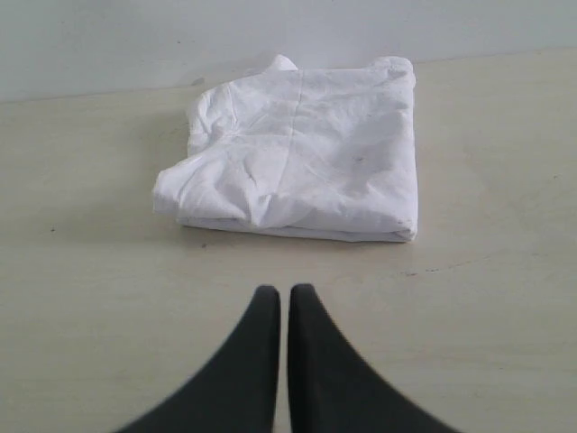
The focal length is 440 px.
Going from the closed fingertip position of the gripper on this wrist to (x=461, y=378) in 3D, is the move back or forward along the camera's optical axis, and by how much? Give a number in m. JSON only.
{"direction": "forward", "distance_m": 0.141}

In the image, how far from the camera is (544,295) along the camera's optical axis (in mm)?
298

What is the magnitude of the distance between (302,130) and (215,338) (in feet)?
0.792

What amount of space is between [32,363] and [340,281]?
223 millimetres

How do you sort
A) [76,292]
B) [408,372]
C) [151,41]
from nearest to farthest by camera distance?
1. [408,372]
2. [76,292]
3. [151,41]

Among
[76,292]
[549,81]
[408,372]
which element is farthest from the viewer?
[549,81]

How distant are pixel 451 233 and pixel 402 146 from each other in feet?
0.299

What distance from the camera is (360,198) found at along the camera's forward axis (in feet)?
1.160

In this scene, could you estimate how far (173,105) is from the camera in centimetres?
63.0

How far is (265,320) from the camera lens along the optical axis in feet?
0.309

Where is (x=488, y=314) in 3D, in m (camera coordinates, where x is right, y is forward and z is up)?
(0.131, 0.292, -0.077)

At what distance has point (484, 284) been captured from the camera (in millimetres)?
311

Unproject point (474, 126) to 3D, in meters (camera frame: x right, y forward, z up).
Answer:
(0.199, 0.474, 0.074)

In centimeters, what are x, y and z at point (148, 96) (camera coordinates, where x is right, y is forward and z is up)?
(-20.8, 66.8, 14.9)

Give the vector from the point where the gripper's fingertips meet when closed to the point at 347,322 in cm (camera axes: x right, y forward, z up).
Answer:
(4.1, 18.2, -5.3)

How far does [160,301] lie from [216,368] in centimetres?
28.0

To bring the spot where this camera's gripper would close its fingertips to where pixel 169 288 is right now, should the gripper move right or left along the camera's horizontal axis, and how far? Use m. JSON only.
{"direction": "left", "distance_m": 0.091}

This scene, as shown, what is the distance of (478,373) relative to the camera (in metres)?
0.261

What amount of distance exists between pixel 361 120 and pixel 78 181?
0.318 meters

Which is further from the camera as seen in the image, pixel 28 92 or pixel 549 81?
pixel 28 92

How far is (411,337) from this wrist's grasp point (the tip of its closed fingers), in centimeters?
19.3

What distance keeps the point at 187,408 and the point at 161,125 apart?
55.3 cm

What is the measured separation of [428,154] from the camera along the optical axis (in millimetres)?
445

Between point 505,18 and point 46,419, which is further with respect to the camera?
point 505,18

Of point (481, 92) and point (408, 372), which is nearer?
point (408, 372)

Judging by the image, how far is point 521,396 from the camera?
24.8 cm

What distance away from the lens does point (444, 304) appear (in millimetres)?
302
